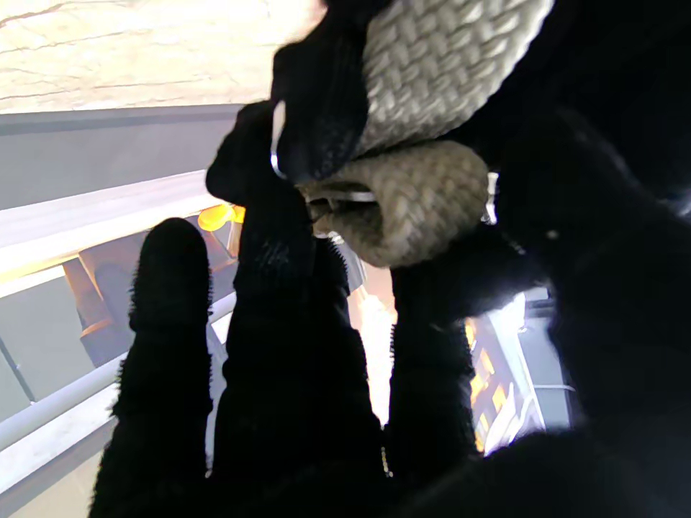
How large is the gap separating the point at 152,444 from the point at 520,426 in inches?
48.37

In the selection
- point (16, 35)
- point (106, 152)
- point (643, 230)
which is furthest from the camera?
point (106, 152)

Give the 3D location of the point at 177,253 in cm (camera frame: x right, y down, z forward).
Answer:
(-4.4, -0.1, 9.9)

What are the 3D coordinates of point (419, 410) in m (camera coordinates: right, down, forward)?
(0.020, 0.042, 0.111)

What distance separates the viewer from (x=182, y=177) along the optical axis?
45.5cm

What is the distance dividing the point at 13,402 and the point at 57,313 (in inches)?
2.92

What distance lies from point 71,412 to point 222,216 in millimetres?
262

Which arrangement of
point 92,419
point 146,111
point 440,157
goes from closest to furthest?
1. point 440,157
2. point 92,419
3. point 146,111

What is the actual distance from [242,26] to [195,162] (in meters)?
0.20

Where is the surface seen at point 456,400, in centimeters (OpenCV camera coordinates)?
(3.2, 4.0, 11.4)

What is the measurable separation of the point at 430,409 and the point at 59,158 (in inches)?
15.97

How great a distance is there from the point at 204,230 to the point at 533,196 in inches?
17.29

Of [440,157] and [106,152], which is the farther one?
[106,152]

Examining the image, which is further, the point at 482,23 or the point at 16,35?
the point at 16,35

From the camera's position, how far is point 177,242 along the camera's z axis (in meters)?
0.10

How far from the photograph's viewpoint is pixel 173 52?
327 millimetres

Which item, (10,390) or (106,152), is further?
(106,152)

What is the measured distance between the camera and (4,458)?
26.9 cm

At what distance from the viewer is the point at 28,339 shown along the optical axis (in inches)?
11.78

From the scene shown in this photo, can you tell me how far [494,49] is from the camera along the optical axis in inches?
2.91

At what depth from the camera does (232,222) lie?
19.54 inches

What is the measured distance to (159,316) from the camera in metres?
0.10

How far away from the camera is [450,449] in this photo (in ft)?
0.34
